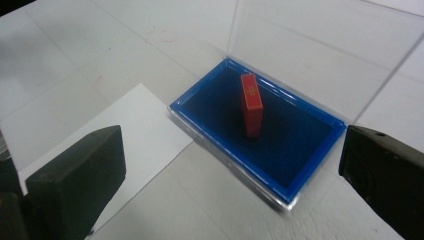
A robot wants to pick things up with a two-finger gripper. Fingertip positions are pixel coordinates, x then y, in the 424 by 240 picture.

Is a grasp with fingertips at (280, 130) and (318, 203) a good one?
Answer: No

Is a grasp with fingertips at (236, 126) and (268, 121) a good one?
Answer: Yes

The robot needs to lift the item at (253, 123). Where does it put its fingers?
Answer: [[229, 117], [270, 111]]

